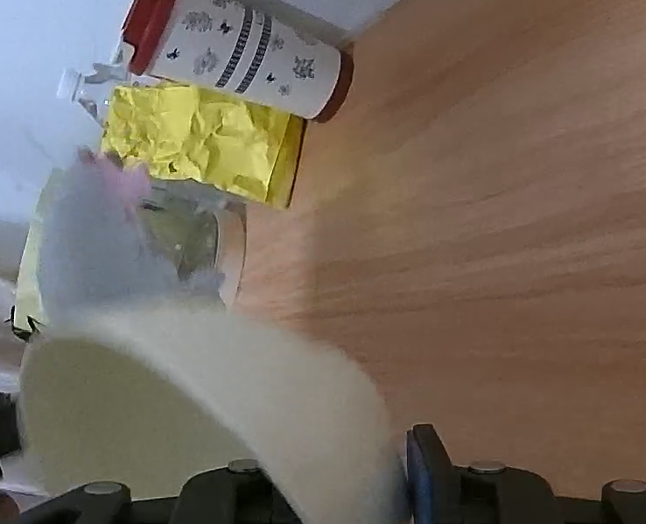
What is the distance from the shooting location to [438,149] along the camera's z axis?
39.8 centimetres

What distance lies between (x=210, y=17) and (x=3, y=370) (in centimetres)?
88.2

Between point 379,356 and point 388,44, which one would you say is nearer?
point 379,356

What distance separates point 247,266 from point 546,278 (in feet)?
1.347

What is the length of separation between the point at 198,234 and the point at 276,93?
0.765 ft

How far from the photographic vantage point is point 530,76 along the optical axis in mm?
331

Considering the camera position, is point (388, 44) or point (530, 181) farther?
point (388, 44)

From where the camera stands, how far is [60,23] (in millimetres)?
570

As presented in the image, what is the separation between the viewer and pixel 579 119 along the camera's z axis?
0.953 feet

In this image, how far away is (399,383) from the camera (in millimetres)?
378

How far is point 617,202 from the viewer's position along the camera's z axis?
0.852 feet

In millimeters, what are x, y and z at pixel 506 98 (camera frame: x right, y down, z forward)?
(101, -92, 347)

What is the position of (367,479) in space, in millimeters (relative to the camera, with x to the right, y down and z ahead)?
(7, 38, 110)

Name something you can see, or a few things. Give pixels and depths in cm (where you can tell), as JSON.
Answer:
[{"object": "grey cloth", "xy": [95, 245]}, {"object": "crumpled yellow packet", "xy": [200, 145], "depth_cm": 58.6}, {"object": "tumbler", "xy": [245, 48], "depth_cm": 49.3}, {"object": "cream bowl", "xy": [200, 385]}]

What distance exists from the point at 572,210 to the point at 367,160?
0.715 feet

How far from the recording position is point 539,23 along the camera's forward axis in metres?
0.333

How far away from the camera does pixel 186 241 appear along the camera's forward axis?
71.1 centimetres

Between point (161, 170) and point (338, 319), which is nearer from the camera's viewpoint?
point (338, 319)
